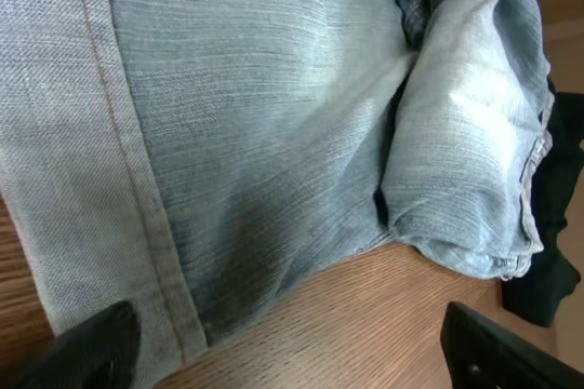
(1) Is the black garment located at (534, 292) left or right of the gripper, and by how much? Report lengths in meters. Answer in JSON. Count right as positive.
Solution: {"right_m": 0.262}
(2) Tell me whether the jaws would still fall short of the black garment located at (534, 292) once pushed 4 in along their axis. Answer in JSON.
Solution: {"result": true}
